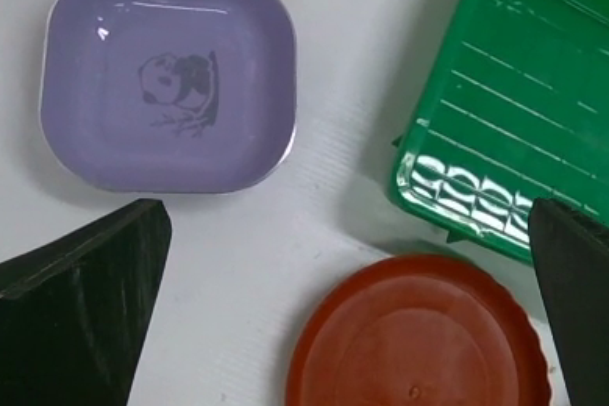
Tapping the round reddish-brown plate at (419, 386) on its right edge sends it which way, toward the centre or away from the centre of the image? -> toward the centre
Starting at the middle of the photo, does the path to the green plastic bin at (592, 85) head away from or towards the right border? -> towards
